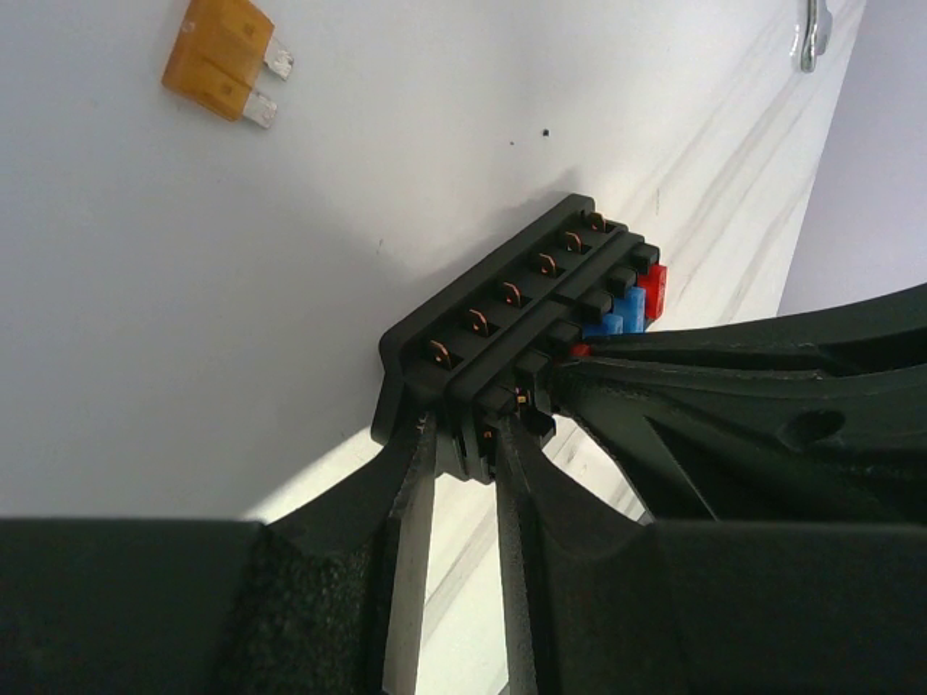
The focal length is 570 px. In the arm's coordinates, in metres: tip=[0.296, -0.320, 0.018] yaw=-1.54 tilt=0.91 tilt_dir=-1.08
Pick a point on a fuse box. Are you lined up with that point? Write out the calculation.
Fuse box: pixel (506, 312)
Where the gripper would land if it went straight down: (441, 418)
Error right in the image ~ 0.026 m
Error up in the image ~ 0.021 m
Image right, in the arm's axes = (cos(yaw), sin(yaw)) = (cos(-1.54), sin(-1.54)) = (0.031, -1.000)
Image up, in the arm's axes = (-sin(yaw), cos(yaw)) = (1.000, 0.031)
Move = error right * image right + error up * image up = 0.026 * (0.031, -1.000) + 0.021 * (1.000, 0.031) = (0.022, -0.025) m
New position = tip + move = (0.296, -0.320) + (0.022, -0.025) = (0.318, -0.345) m
Distance to move = sqrt(0.022**2 + (-0.025)**2) = 0.033 m
Lined up (within 0.02 m)? 0.033 >= 0.02, so no
